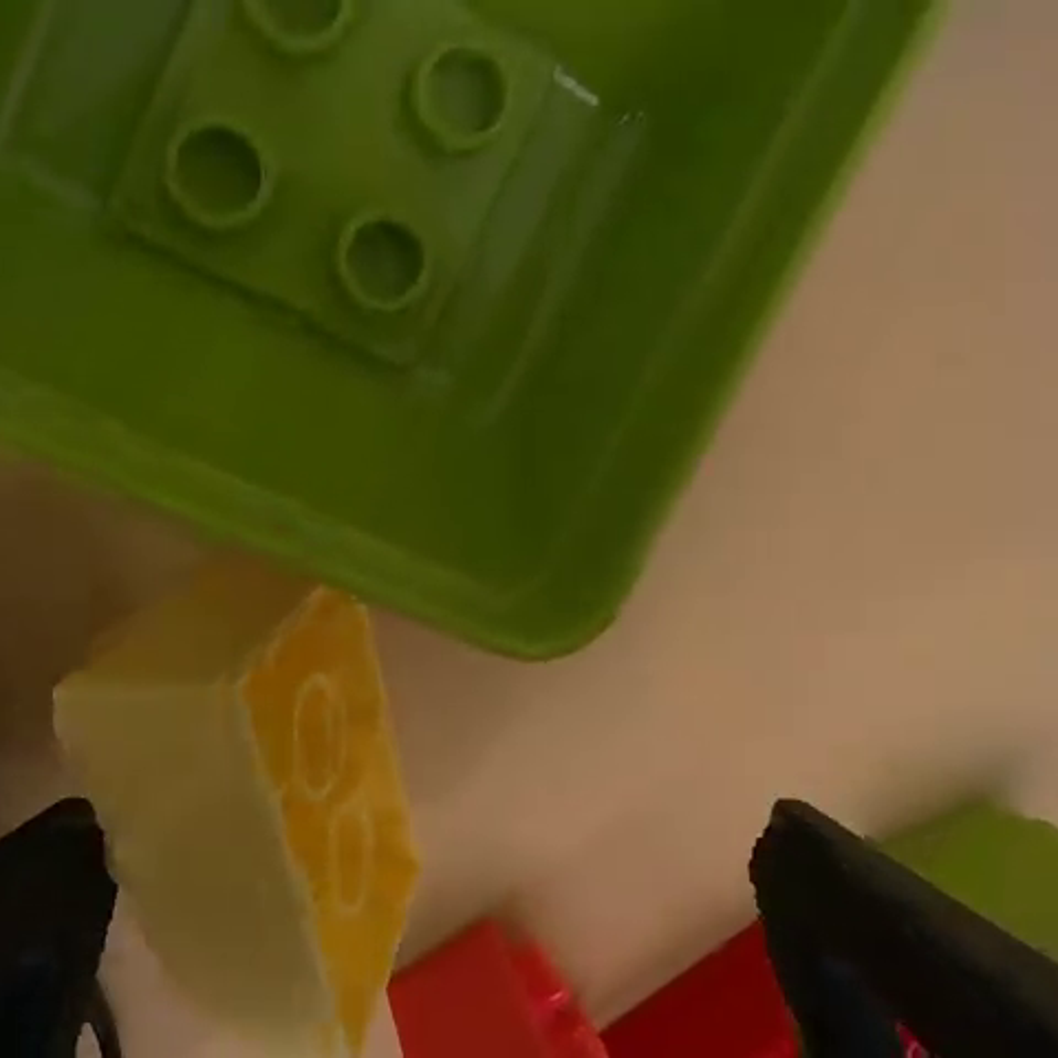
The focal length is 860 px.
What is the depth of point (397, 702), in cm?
12.0
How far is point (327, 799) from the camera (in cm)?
8.4
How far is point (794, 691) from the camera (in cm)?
13.6
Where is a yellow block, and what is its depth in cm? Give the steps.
Position in the image: (342, 770)
Edges: (109, 849), (399, 784)
Size in the image = √((399 - 109)² + (849 - 784)²) = 297 px
True size ≈ 3.3 cm
Distance = focal length × true size / size in the image = 860 × 3.3 / 297 = 9.6 cm
